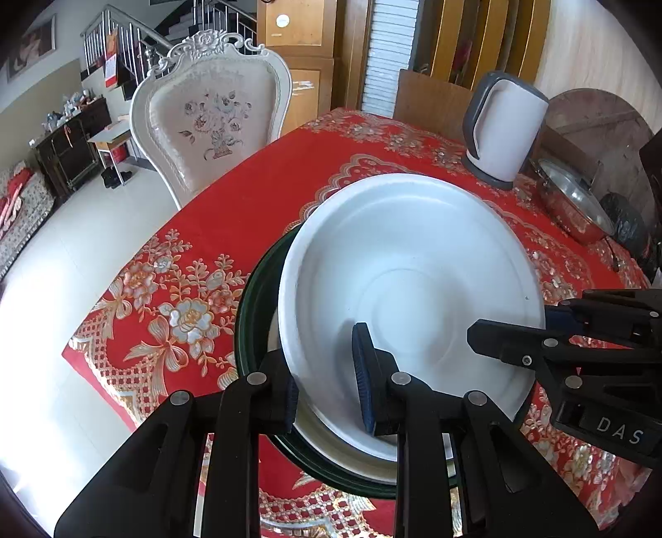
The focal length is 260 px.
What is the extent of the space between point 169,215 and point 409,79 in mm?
1543

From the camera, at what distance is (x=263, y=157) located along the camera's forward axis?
0.419m

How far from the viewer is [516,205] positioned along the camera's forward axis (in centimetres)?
40.8

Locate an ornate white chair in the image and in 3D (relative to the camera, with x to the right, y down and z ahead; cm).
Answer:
(211, 112), at (-31.9, -43.7, 55.0)

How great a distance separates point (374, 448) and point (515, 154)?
22.20 inches

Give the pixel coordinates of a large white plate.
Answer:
(413,265)

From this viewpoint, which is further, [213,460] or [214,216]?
[214,216]

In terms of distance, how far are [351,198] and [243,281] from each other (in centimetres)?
18.0

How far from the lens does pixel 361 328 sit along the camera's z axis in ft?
0.366

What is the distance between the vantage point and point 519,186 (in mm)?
471

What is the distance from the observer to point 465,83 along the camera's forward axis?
718mm

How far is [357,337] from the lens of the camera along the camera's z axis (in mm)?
105

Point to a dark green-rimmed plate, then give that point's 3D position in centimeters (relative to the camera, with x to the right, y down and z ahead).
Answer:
(257,306), at (-3.3, 1.7, 11.6)

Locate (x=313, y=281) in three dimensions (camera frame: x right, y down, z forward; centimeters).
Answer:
(-0.6, 0.4, 10.5)

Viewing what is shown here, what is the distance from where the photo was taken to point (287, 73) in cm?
58.1

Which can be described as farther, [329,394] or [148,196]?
[148,196]

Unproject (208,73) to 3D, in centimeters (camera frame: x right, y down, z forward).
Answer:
(-31.7, -52.4, 47.1)

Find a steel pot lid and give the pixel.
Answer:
(574, 199)

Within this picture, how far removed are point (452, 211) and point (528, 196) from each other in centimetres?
53.5

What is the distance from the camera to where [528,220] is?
38.1 centimetres

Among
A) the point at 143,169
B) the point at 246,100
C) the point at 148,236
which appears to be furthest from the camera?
the point at 143,169
